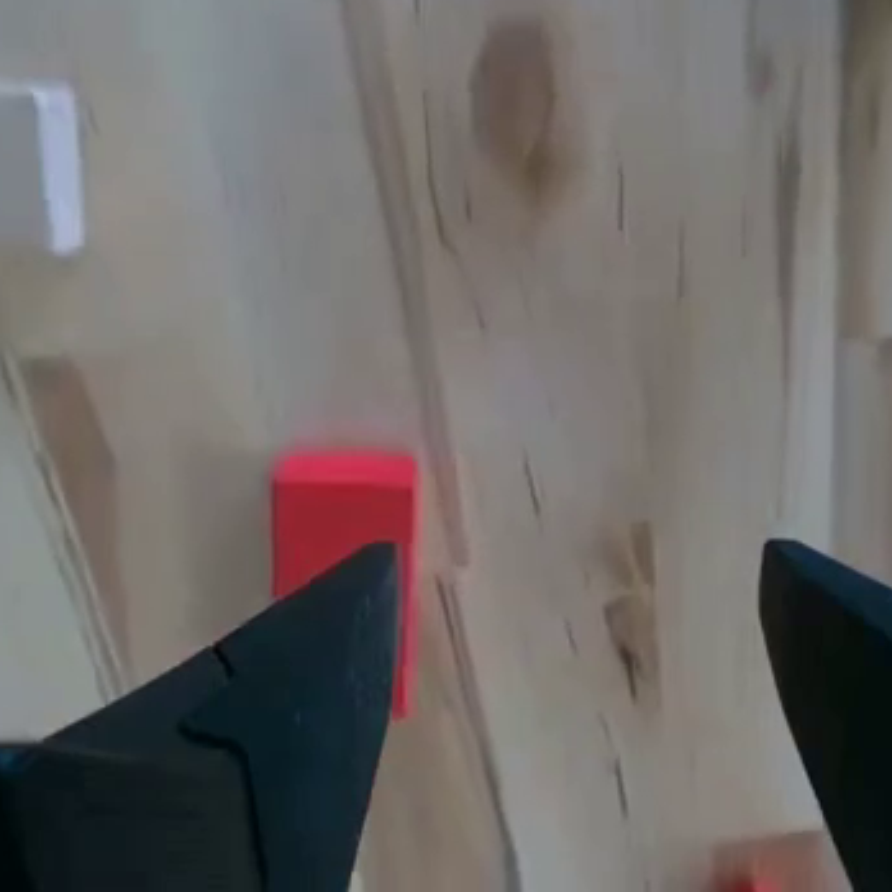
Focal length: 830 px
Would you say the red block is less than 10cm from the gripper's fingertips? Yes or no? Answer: Yes
